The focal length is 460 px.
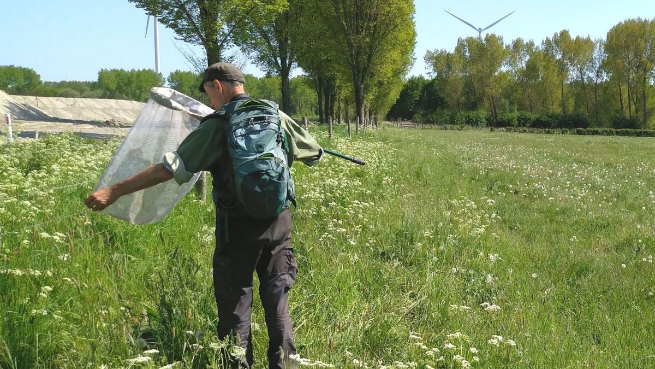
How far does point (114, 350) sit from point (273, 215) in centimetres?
132

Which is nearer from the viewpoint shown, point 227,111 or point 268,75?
point 227,111

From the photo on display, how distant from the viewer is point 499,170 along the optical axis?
13820 millimetres

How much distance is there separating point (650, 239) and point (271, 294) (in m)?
6.46

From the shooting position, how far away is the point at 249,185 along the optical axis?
2662 millimetres

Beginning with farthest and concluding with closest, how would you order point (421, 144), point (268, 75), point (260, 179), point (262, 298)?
point (268, 75), point (421, 144), point (262, 298), point (260, 179)

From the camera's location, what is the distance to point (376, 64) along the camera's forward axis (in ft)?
129

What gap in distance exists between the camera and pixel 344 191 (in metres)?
7.95

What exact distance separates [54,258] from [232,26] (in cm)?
2635

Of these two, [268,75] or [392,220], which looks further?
[268,75]

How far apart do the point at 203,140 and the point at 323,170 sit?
6.55 metres

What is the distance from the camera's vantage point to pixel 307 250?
17.0 ft

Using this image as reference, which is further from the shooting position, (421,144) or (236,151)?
(421,144)

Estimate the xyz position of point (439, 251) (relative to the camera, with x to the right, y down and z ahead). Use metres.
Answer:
(1.34, 0.80, 5.51)

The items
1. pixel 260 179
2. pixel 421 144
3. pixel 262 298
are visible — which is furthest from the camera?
pixel 421 144

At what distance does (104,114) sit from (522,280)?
178 feet

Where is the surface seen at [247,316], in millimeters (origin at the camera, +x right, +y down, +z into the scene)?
(-542, 891, 3115)

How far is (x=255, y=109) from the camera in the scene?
2.94m

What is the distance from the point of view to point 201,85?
3.34 m

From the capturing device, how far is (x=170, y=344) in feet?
10.6

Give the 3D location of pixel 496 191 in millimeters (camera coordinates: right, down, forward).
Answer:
(4002, 168, 10859)

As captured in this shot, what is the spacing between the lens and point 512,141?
33.0 meters

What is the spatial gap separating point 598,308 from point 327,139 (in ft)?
47.4
